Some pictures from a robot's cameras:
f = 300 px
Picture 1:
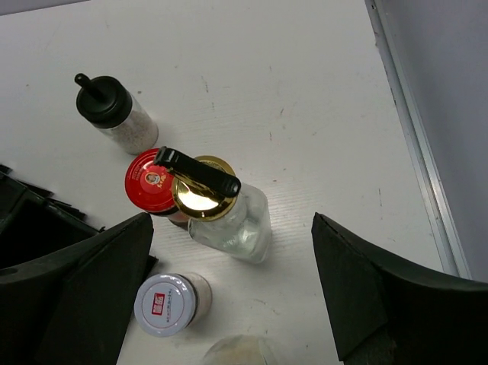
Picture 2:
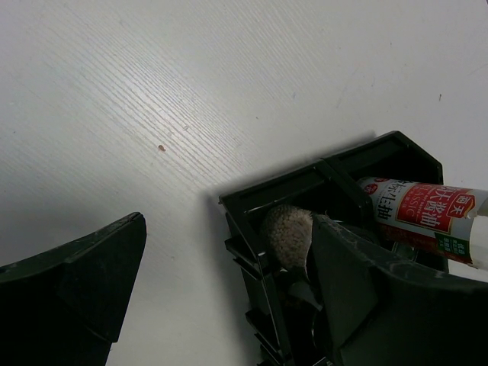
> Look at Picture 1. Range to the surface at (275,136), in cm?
about 43.9 cm
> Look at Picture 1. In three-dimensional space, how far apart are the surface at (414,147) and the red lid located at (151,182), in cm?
about 37.2 cm
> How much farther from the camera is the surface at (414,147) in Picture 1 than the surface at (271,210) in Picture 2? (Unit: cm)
13.8 cm
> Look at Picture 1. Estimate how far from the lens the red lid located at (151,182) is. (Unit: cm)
about 29.4 cm
